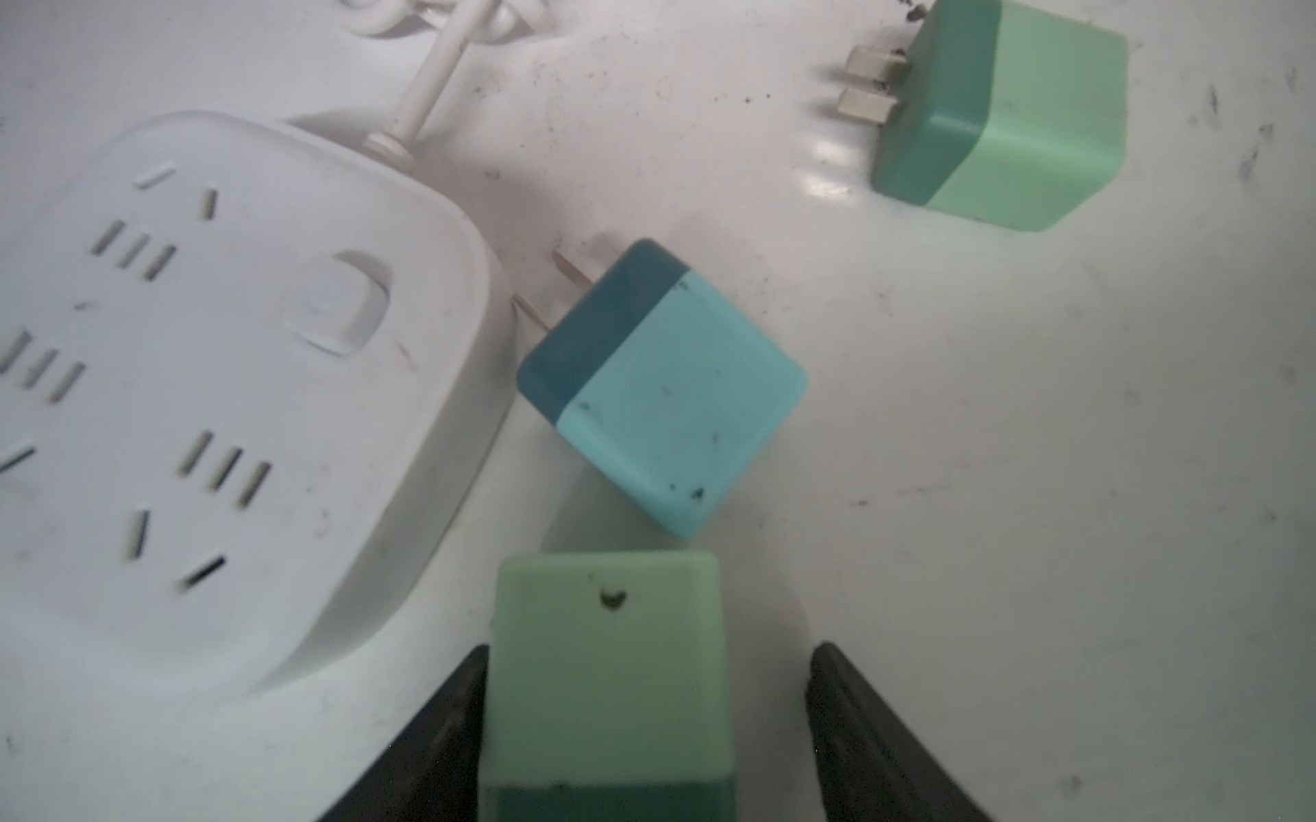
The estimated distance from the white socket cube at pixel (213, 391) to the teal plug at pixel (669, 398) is 8.2 centimeters.
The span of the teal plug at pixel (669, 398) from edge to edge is 4.4 centimeters.
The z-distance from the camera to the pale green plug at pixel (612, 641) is 7.7 centimeters.
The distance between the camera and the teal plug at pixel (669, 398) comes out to 8.6 centimeters.
